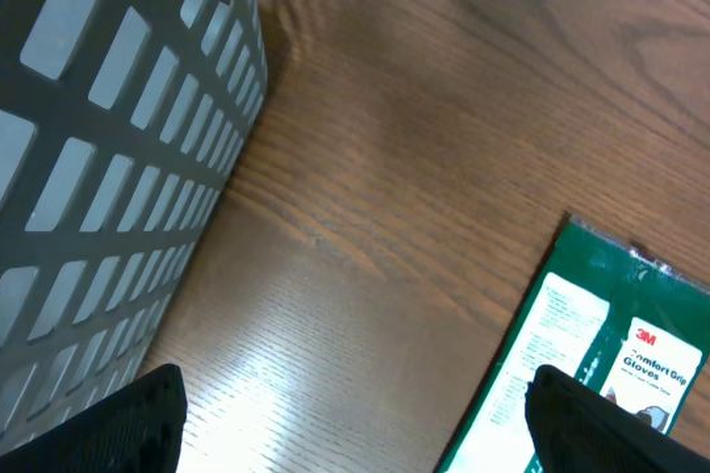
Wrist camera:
how far is the grey basket at <99, 92> away from the gripper tips
Roughly is fine.
Answer: 10 cm
how far is the light green packet at <619, 322> away from the gripper tips
Roughly is fine.
Answer: 29 cm
